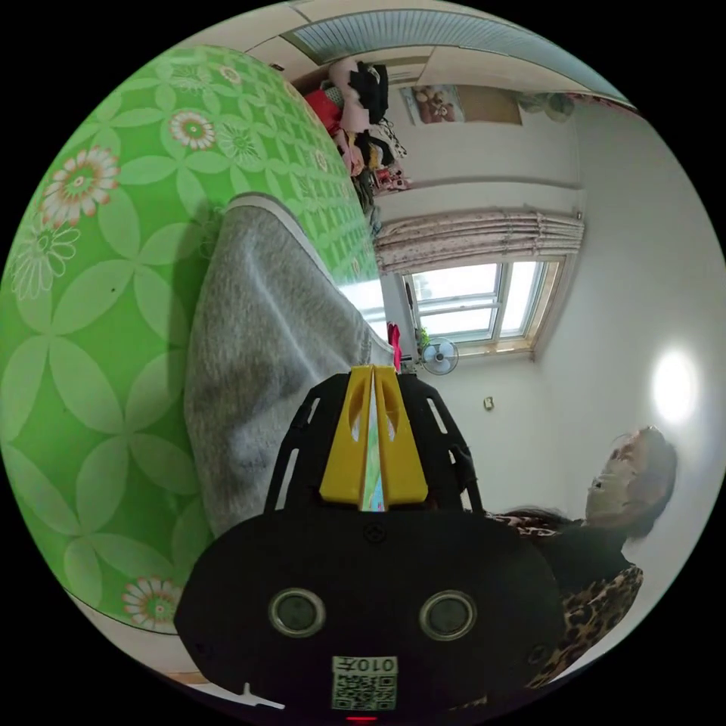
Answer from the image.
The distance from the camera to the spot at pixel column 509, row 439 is 10 ft.
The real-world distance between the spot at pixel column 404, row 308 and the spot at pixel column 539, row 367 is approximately 10 ft.
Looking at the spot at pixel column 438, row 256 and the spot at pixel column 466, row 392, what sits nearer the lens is the spot at pixel column 438, row 256.
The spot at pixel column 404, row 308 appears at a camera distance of 10 ft.
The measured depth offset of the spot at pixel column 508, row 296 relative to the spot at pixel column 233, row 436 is 9 ft.
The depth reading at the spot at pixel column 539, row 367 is 11 ft.
